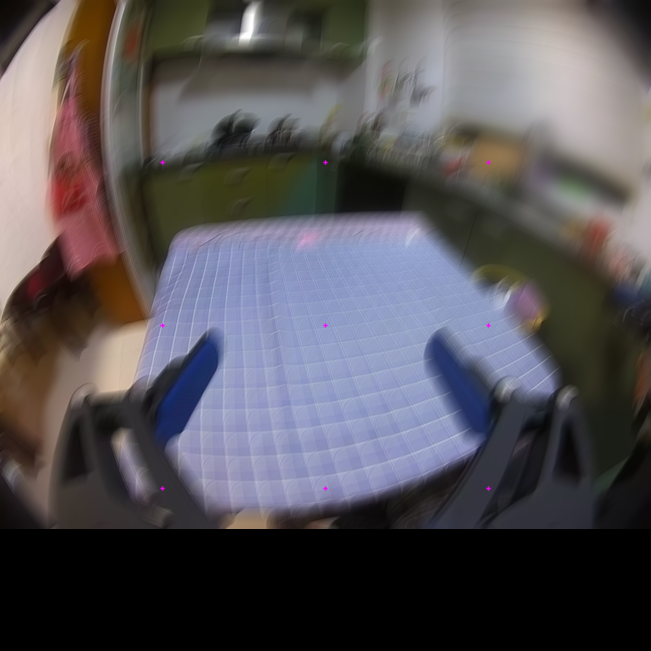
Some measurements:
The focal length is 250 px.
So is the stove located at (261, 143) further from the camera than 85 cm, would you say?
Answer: yes
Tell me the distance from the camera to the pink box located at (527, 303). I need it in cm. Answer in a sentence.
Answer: The picture puts the pink box located at (527, 303) at a depth of 40.3 cm.
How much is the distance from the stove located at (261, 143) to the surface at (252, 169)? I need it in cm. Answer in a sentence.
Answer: The actual distance between the stove located at (261, 143) and the surface at (252, 169) is close to 28.1 cm.
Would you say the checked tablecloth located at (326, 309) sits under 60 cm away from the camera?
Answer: yes
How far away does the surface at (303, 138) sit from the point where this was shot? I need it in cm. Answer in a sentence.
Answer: The depth of the surface at (303, 138) is 208.7 cm.
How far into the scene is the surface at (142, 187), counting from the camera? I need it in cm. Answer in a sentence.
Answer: The camera sees the surface at (142, 187) at a depth of 122.2 cm.
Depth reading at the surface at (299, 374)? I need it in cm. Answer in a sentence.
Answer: The picture puts the surface at (299, 374) at a depth of 25.3 cm.
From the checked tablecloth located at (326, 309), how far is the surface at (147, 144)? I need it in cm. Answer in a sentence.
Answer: Going straight from the checked tablecloth located at (326, 309) to the surface at (147, 144) covers 186.6 cm.
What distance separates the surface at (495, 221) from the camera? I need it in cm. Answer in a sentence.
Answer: The surface at (495, 221) appears at a camera distance of 74.8 cm.
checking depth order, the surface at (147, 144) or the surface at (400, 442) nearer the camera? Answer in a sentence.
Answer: Of the surface at (147, 144) and the surface at (400, 442), the camera is closer to the surface at (400, 442).
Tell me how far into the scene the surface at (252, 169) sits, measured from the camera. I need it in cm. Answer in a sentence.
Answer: The picture puts the surface at (252, 169) at a depth of 154.7 cm.
